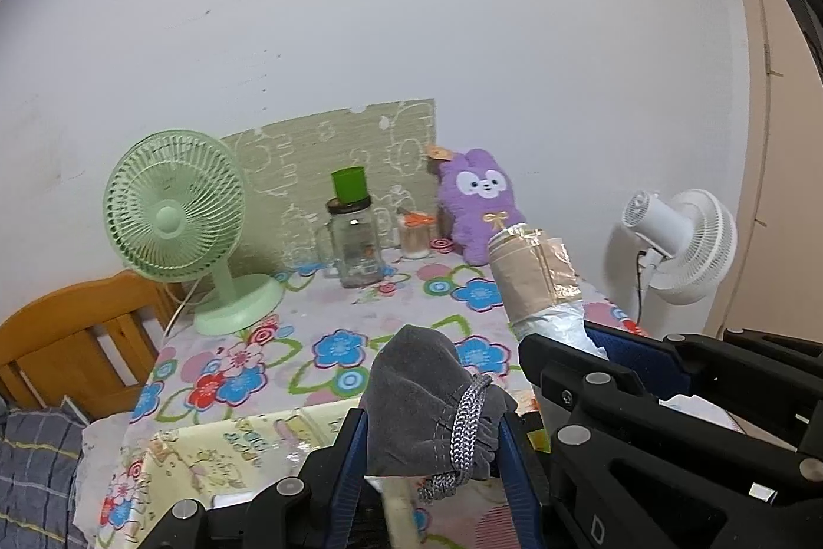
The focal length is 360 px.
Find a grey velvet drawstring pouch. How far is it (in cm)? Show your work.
Pixel: (434, 417)
Edge pixels: (408, 476), (457, 353)
Span in pixels = sqrt((457 - 408)^2 + (476 - 353)^2) = 132 px
Actual span ≈ 4.5 cm
Depth = focal length * actual span / span in pixels = 360 * 4.5 / 132 = 12.3 cm
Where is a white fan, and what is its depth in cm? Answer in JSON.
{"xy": [690, 233], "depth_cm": 63.4}
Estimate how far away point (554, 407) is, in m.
0.121
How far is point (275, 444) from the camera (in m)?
0.244
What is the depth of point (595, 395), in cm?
8.2
